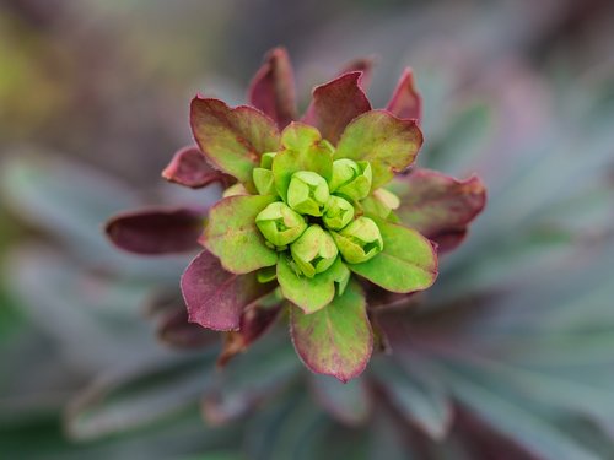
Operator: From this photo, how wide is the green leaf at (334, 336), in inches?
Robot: 0.6in, roughly.
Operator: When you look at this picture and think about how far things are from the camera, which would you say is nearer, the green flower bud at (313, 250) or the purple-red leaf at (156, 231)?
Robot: The green flower bud is closest.
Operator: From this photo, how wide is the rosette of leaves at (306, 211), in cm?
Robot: roughly 6.2cm
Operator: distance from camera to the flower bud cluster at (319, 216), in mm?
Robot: Close to 223mm.
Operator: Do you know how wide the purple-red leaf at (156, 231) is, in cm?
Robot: 0.9cm, roughly.
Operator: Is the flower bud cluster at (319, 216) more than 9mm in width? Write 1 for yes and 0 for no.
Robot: 1
